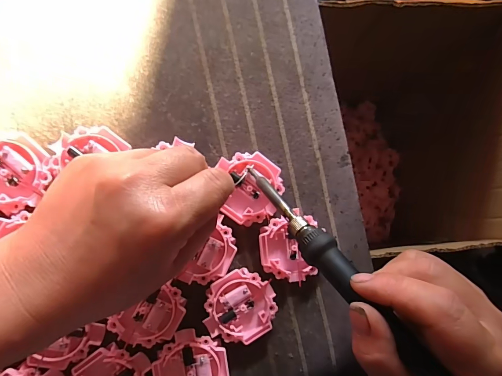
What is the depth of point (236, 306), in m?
0.239
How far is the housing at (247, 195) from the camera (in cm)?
25.1
